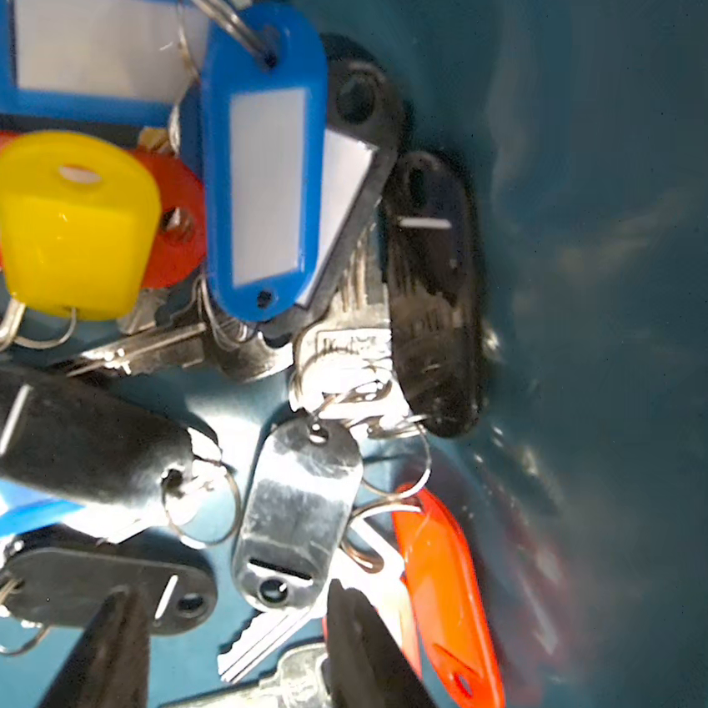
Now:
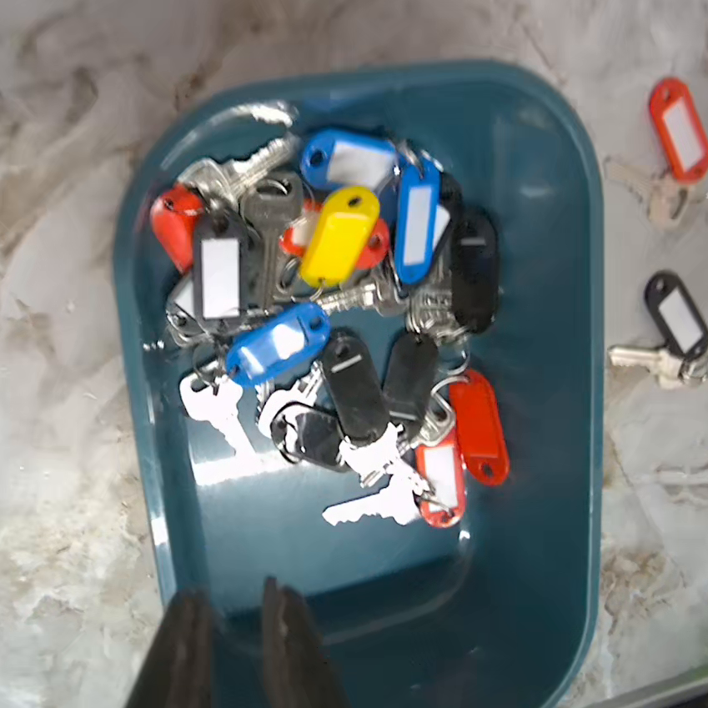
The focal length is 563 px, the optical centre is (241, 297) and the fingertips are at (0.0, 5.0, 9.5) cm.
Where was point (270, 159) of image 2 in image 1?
out of view
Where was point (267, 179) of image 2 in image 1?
out of view
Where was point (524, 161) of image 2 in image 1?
[571, 18]
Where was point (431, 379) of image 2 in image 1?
[343, 513]
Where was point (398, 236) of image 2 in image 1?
[216, 217]
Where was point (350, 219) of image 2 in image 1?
[82, 218]
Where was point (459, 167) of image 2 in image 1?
[394, 28]
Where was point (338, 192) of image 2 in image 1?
[43, 135]
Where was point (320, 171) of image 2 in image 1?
out of view
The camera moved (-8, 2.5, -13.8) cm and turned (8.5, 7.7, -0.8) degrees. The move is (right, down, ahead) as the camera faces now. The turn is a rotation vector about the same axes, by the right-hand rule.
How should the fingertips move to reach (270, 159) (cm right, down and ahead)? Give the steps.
Match in image 1: out of view, so can't triangulate
Estimated depth ≈ 22.3 cm
Right of the camera ≈ 1.1 cm
Down from the camera ≈ -5.1 cm
From the fingertips = (right, down, depth) - fingertips = (1.1, -5.1, 22.3) - (0.0, 5.0, 9.5) = (1.1, -10.1, 12.8) cm
Between the fingers? no
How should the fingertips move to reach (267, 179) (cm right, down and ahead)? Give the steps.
Match in image 1: out of view, so can't triangulate
Estimated depth ≈ 22.5 cm
Right of the camera ≈ 1.0 cm
Down from the camera ≈ -4.4 cm
From the fingertips = (right, down, depth) - fingertips = (1.0, -4.4, 22.5) - (0.0, 5.0, 9.5) = (1.0, -9.4, 13.0) cm
Between the fingers? no
